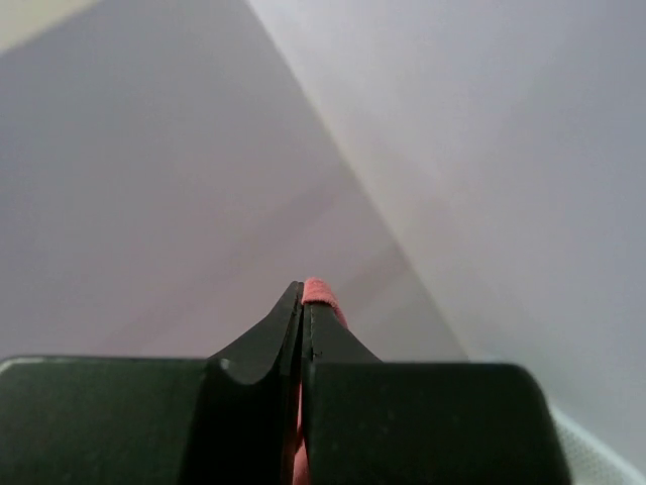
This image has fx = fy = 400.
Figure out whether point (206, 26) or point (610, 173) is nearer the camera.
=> Point (610, 173), I think.
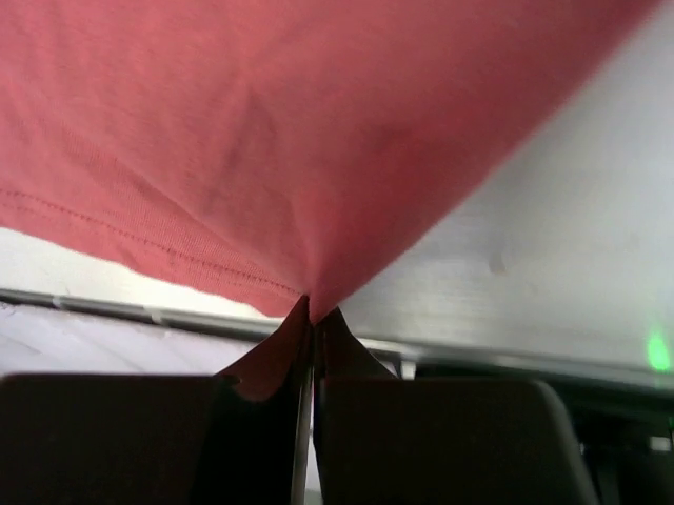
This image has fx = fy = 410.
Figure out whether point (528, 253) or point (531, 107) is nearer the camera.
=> Point (531, 107), I think.
